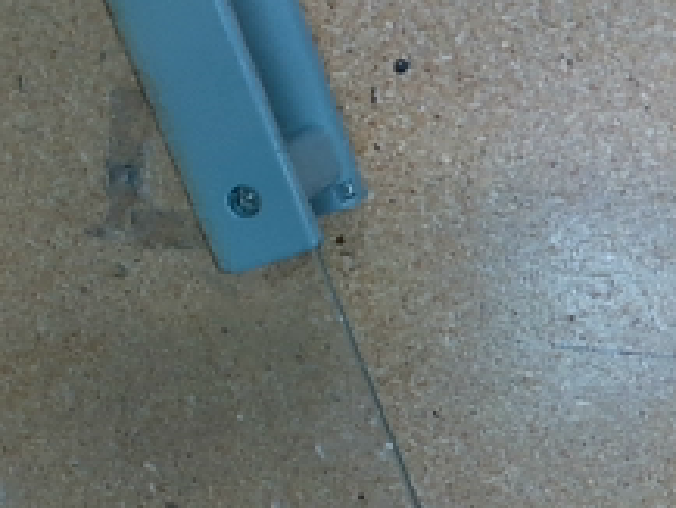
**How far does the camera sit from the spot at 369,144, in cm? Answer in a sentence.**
In camera coordinates, the spot at 369,144 has a depth of 25.1cm.

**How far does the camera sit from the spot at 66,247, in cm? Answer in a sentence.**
In camera coordinates, the spot at 66,247 has a depth of 27.3cm.

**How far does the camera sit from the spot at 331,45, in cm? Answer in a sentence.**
In camera coordinates, the spot at 331,45 has a depth of 24.6cm.

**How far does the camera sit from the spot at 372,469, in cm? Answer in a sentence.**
In camera coordinates, the spot at 372,469 has a depth of 27.7cm.

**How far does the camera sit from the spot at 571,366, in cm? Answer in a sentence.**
In camera coordinates, the spot at 571,366 has a depth of 25.8cm.

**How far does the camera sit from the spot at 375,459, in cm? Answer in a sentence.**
In camera coordinates, the spot at 375,459 has a depth of 27.6cm.

